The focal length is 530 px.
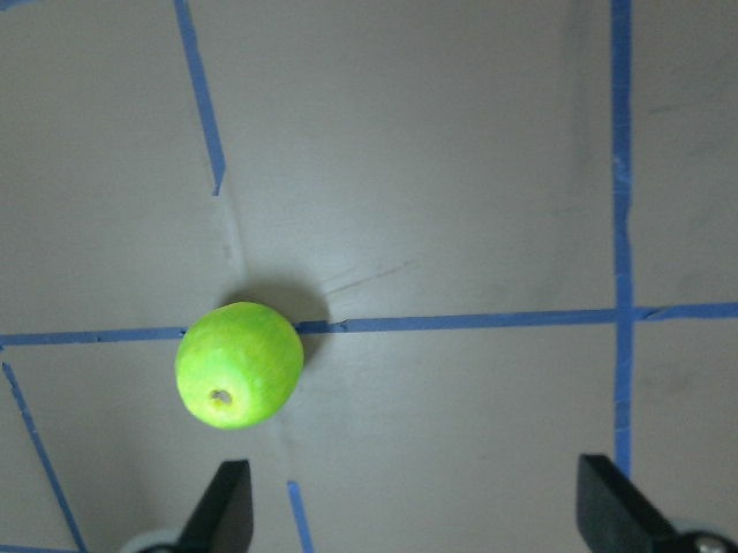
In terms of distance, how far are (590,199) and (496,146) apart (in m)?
0.062

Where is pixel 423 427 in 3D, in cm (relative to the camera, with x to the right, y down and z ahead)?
(3.4, 11.1, 38.2)

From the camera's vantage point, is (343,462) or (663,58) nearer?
(663,58)

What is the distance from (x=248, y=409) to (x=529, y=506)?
21.6 centimetres

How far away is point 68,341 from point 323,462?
0.224m

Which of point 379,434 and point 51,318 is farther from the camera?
point 51,318

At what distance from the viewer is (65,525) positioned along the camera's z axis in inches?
19.93

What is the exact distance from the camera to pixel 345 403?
389mm

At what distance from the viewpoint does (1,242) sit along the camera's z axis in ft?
1.322

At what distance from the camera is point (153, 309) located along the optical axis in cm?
39.5

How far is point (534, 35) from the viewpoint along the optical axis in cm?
28.0

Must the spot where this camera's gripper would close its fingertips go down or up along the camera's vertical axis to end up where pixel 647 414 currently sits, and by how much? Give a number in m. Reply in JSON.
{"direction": "down", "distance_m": 0.031}

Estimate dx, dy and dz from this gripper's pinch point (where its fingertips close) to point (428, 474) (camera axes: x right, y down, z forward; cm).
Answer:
(2.8, 8.9, 23.6)

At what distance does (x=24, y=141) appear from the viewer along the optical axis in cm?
36.7

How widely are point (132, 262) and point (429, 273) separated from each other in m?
0.215

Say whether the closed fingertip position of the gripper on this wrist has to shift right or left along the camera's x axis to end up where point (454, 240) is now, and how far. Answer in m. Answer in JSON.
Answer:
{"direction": "right", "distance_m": 0.038}

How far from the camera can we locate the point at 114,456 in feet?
1.505

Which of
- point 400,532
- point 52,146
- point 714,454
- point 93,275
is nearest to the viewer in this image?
point 714,454

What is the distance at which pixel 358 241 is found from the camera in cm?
34.2

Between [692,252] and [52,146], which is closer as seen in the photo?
[692,252]

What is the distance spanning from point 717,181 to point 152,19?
13.23 inches

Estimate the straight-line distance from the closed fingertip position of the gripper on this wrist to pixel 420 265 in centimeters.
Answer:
19.1

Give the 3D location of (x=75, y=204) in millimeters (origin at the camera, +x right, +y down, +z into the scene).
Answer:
(-213, -49, 377)

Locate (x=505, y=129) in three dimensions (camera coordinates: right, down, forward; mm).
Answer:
(73, -80, 299)

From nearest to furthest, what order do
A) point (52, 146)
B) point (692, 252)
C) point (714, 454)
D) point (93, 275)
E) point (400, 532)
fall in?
1. point (692, 252)
2. point (714, 454)
3. point (52, 146)
4. point (93, 275)
5. point (400, 532)

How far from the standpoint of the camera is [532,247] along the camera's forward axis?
0.319 m

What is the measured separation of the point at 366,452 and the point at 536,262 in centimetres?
19.2
